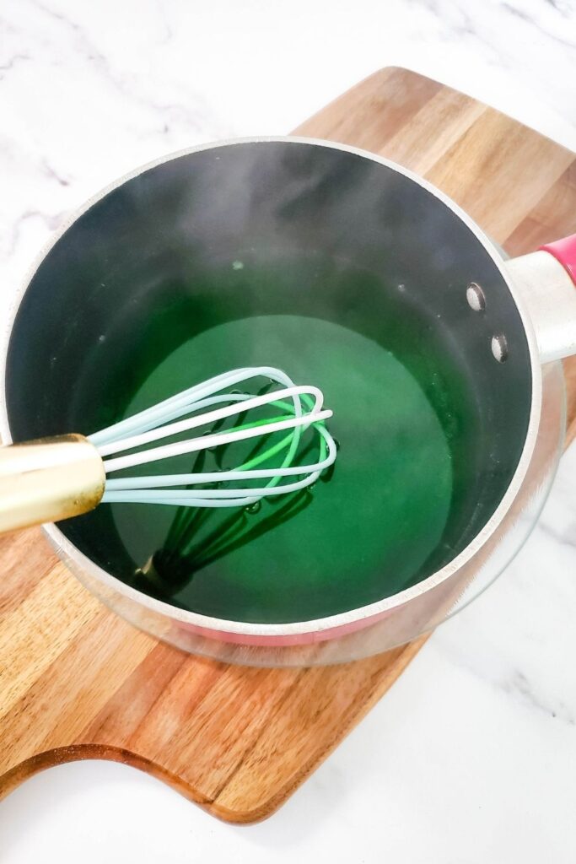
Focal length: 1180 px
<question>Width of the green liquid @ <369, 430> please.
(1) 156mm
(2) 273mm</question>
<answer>1</answer>
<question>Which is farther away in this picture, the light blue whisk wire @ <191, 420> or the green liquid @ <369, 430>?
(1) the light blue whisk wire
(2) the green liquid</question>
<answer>2</answer>
